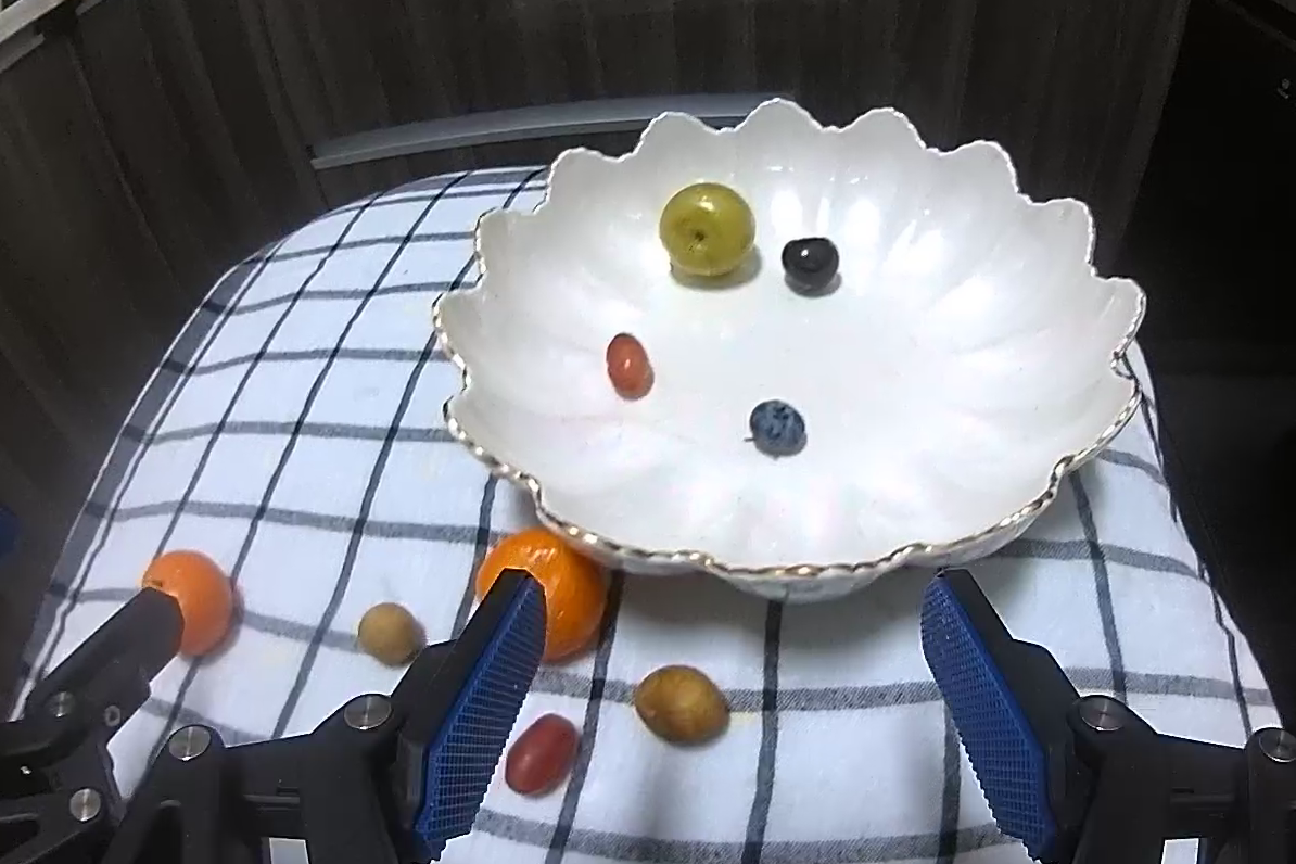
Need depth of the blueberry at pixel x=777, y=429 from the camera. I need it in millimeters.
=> 260 mm
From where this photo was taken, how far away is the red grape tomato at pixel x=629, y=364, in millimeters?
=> 287 mm
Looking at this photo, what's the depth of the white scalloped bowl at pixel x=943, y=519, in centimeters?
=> 22.9 cm
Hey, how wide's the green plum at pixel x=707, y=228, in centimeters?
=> 4.6 cm
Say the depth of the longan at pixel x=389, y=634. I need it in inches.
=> 8.2 in
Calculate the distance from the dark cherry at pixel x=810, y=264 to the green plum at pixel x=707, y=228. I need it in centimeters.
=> 5.3 cm
